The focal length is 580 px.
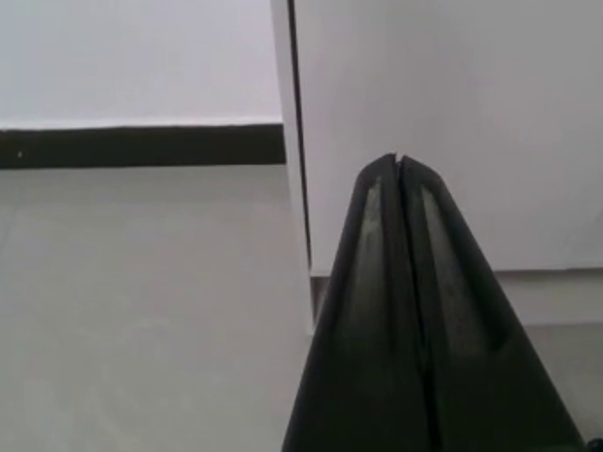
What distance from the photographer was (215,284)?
74.2cm

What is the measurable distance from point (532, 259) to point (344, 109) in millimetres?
269

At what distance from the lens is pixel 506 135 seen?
41.7 centimetres

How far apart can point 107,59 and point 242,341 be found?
0.381 meters

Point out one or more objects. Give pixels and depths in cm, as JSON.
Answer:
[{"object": "floor", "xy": [52, 337], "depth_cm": 71.3}]

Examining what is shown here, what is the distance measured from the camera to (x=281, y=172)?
0.827 m

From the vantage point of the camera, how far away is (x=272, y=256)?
75.8 cm

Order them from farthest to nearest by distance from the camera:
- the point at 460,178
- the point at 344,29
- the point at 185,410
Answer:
1. the point at 185,410
2. the point at 460,178
3. the point at 344,29

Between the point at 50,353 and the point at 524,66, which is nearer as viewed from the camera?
the point at 524,66

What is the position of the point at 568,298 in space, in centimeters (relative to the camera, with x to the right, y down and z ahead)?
(32.9, 9.0, 69.4)

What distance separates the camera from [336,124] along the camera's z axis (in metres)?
0.412

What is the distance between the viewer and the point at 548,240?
523mm

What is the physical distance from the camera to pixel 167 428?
25.58 inches

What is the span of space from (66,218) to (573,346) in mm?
677

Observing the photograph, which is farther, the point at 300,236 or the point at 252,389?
the point at 252,389

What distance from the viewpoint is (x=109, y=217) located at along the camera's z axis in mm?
802

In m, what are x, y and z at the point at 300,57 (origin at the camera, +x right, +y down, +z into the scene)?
(-0.001, -0.108, 0.366)

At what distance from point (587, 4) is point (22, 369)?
0.682 meters
